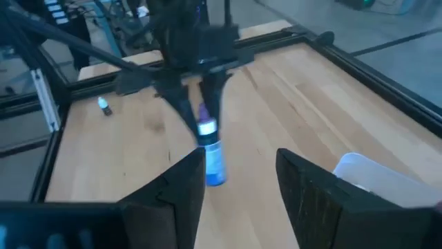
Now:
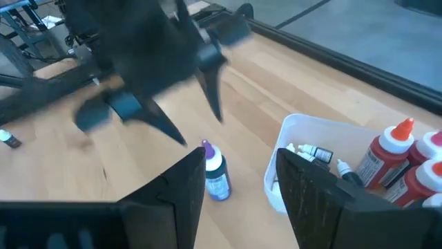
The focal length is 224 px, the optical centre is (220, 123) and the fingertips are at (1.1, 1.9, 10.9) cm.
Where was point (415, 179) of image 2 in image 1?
out of view
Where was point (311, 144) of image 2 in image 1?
[364, 186]
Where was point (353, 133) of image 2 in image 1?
[413, 189]
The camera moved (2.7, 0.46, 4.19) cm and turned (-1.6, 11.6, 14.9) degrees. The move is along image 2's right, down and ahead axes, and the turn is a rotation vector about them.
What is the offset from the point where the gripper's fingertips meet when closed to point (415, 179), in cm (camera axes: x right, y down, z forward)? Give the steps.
Match in image 1: out of view, so can't triangulate
Depth: about 22.2 cm
Right of the camera: about 19.7 cm
Down from the camera: about 5.6 cm
Offset = (right, down, depth) - fingertips = (19.7, 5.6, 22.2) - (1.1, 1.9, 10.9) = (18.6, 3.7, 11.3) cm
Between the fingers? no
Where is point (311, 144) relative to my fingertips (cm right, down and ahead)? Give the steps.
Match in image 1: (364, 186)
Lens distortion: small
With the camera's turn undone = (364, 186) rotated by (1.6, -11.6, -14.9) degrees = (315, 144)
Disparity in x = 315 - 311 = 4 px, too small to triangulate
Depth: about 34.3 cm
Right of the camera = (x - centre x) * depth / focal length = (311 - 220) * 34.3 / 224 = 13.9 cm
Down from the camera = (y - centre y) * depth / focal length = (144 - 123) * 34.3 / 224 = 3.2 cm
Offset = (right, down, depth) - fingertips = (13.9, 3.2, 34.3) - (1.1, 1.9, 10.9) = (12.8, 1.3, 23.4) cm
Between the fingers? no
